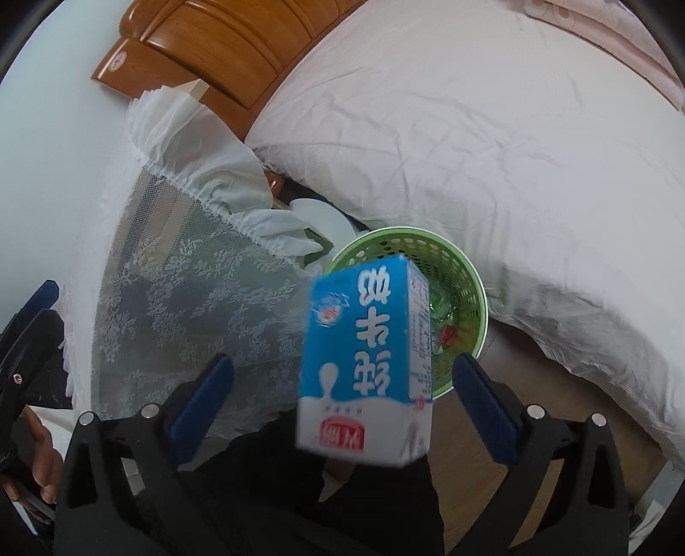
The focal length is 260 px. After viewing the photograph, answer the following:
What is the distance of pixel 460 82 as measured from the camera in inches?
15.57

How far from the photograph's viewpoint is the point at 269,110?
0.61 m

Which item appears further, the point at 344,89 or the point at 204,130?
the point at 344,89

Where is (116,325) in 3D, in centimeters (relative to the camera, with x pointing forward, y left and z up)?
(25.7, 30.4, -5.9)

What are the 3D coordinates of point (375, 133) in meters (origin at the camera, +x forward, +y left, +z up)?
(0.456, -0.066, 0.290)

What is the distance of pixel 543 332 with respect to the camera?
395mm

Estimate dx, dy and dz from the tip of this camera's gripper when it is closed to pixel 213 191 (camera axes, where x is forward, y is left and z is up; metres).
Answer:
(0.140, 0.149, 0.142)

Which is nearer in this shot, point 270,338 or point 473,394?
point 473,394

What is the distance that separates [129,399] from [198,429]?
41.6 cm

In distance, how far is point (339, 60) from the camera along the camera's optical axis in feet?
1.75

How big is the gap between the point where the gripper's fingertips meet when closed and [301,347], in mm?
521

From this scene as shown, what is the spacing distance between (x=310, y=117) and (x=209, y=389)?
616 mm

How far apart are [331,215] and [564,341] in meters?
0.55

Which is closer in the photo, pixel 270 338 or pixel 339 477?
pixel 270 338

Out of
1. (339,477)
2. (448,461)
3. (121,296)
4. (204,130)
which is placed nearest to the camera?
(204,130)

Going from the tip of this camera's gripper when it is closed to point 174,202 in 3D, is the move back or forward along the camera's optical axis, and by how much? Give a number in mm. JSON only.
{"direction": "forward", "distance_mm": 120}

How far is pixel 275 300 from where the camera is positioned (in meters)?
0.45

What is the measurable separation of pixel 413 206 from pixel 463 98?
0.27 meters

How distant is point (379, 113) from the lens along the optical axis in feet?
1.50

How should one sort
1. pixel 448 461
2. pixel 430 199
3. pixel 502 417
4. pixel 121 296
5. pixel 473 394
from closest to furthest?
pixel 502 417, pixel 473 394, pixel 121 296, pixel 430 199, pixel 448 461

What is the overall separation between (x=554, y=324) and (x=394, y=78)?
603mm

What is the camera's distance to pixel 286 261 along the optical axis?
394 mm

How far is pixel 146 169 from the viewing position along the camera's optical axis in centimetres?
20.9

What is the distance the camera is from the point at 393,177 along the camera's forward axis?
433mm

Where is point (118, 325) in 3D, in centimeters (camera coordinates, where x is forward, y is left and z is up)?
(25.9, 30.2, -5.9)

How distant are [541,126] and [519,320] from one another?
1.246 feet

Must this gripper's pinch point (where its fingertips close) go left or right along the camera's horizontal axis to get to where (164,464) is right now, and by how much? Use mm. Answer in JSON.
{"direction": "left", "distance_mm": 47}
